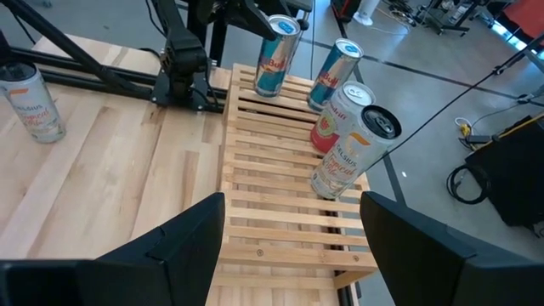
Prompt: Turning the image 90 degrees counterclockwise, in which half would the white can at pixel (359,147) land, top or bottom?
Response: Top

Prompt: Which answer, right or left, is the mistaken side of the gripper where the white can at pixel (359,147) sits in the camera view?
Response: Left

Prompt: From the camera's view, which side of the gripper, right or left, is the same side the red can at pixel (354,97) is on?
Response: Right

Prompt: Of two statements, 'the red can at pixel (354,97) is left of the centre' and 'the red can at pixel (354,97) is right of the centre', which is true, the first or the second?
Response: The second

